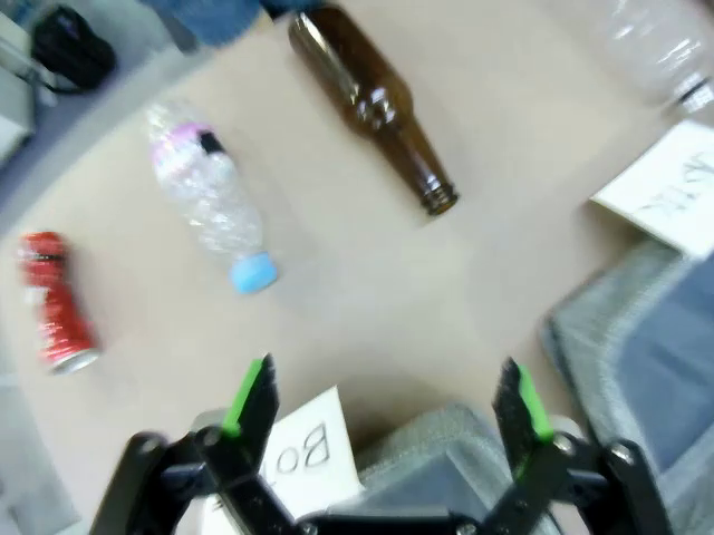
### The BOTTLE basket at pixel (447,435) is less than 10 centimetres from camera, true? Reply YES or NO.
NO

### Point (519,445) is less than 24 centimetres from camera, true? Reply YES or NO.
YES

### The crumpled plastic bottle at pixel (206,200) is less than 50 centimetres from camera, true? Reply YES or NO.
YES

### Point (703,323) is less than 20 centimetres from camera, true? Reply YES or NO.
NO

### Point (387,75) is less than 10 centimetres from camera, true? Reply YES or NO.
NO

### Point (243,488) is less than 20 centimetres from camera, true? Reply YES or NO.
YES

